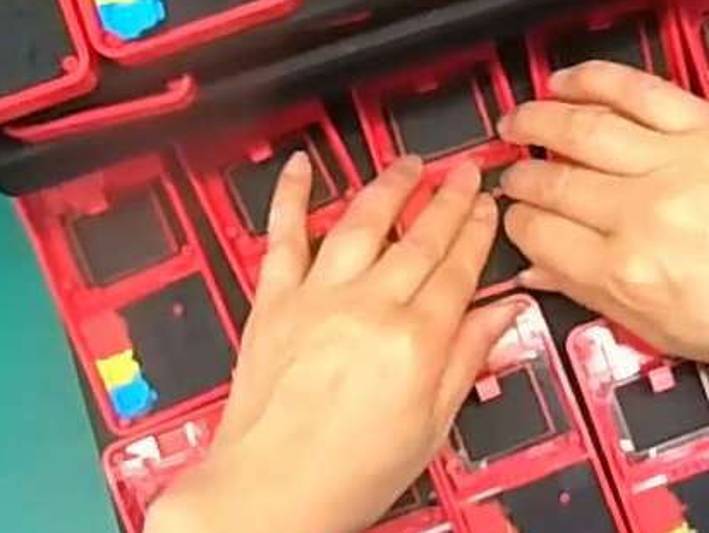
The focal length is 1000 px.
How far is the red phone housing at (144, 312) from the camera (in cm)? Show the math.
Opposite edges: (95, 172), (189, 404)
True span ≈ 10.0 cm
Span in the image = sqrt((189 - 95)^2 + (404 - 172)^2) = 250 px
Distance = focal length * true span / span in the image = 1000 * 10.0 / 250 = 40.0 cm
